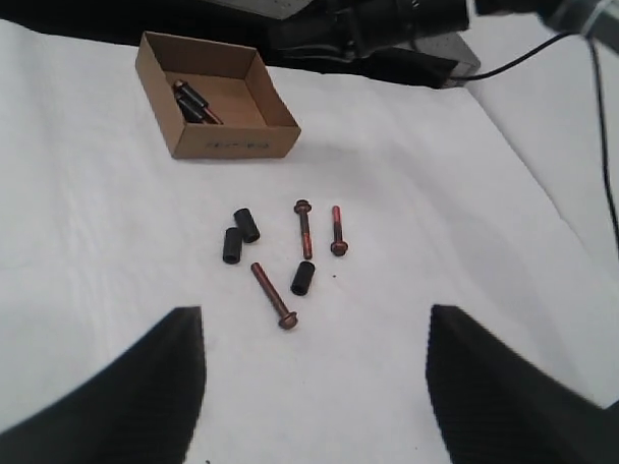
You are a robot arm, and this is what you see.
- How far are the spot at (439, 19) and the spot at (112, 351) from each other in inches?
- 15.1 inches
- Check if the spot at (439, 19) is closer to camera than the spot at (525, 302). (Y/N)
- Y
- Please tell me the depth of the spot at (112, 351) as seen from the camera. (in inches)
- 15.8 inches
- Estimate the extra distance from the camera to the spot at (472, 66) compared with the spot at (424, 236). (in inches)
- 12.6 inches
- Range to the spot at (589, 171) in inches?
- 32.8 inches
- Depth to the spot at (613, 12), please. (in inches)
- 16.3 inches
